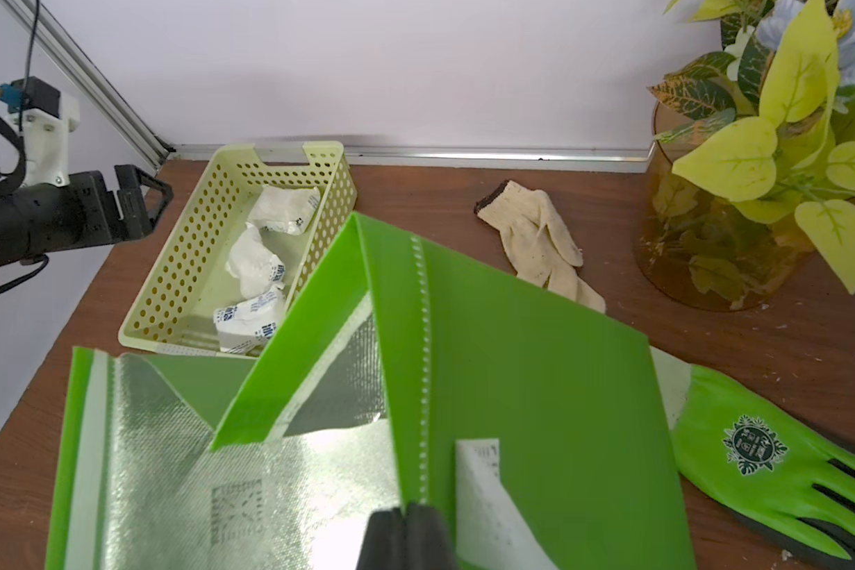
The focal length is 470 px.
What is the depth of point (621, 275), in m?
0.510
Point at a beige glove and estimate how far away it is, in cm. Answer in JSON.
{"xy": [541, 250], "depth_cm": 52.4}
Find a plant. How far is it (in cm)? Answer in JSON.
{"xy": [796, 153], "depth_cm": 27.2}
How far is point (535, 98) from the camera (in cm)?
55.4
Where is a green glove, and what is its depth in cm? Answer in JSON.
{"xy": [796, 482], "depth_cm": 36.4}
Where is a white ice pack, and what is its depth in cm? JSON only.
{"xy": [282, 210], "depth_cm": 67.0}
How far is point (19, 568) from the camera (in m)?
0.526
